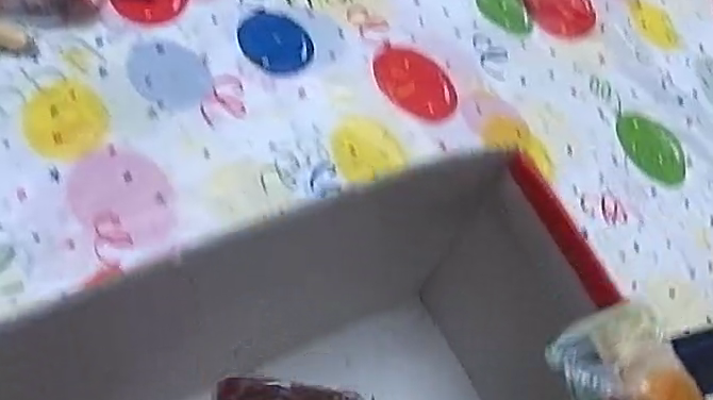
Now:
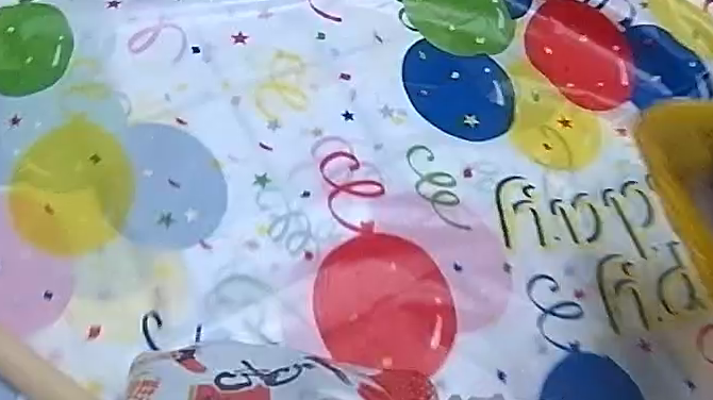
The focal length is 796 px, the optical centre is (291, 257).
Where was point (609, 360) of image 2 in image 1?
[285, 17]
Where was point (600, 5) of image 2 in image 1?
out of view
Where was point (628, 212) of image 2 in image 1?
out of view
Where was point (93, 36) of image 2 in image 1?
out of view
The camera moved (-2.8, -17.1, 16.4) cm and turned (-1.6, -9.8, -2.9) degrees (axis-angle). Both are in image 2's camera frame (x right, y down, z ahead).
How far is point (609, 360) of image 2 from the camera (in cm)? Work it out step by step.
Match in image 1: (285, 17)
Lens distortion: too large to triangulate
Estimated depth ~ 23.8 cm
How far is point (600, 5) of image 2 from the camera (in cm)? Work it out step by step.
Match in image 1: out of view, so can't triangulate
Estimated depth ~ 28.7 cm
